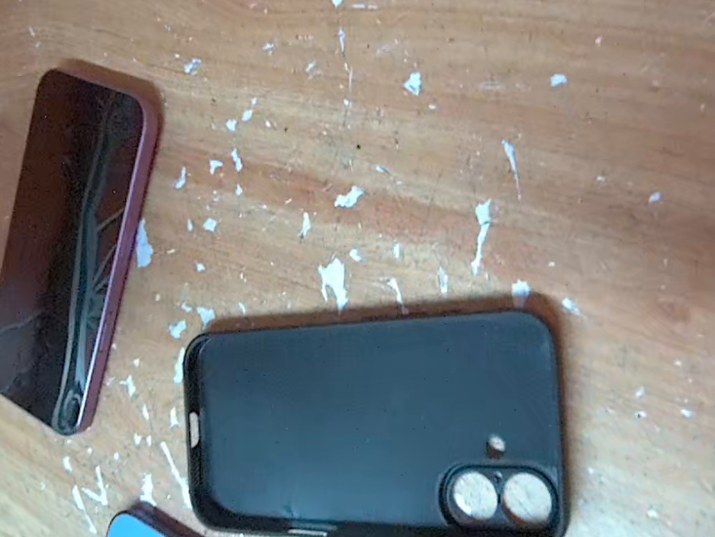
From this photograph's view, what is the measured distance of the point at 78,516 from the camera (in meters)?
0.303

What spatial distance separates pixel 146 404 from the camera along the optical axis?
0.287 meters

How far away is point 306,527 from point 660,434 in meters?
0.130

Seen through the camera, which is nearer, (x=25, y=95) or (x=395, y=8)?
(x=395, y=8)

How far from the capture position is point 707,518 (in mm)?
189

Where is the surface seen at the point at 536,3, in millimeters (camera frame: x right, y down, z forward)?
(59, -81, 220)

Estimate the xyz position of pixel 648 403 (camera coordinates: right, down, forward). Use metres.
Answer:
(0.089, 0.039, 0.197)

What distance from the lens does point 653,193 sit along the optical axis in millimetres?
201

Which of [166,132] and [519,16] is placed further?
[166,132]

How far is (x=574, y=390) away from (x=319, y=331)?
0.306 feet

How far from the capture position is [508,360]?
8.39 inches

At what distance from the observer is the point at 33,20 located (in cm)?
32.9

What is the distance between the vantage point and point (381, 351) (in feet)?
0.770

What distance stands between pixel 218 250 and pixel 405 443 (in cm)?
10.8

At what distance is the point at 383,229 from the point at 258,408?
83 millimetres

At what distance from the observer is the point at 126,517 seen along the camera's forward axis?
0.280 meters

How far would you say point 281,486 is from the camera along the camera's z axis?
0.252m

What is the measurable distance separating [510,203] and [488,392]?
0.059 meters

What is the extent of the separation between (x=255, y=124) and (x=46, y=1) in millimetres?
139

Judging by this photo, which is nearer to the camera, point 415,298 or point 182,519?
point 415,298

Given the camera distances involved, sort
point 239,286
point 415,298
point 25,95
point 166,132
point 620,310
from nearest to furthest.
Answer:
point 620,310 → point 415,298 → point 239,286 → point 166,132 → point 25,95

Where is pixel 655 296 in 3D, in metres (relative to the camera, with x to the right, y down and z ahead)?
(0.091, 0.008, 0.199)

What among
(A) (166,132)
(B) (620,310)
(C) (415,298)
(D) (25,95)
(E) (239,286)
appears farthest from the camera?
(D) (25,95)
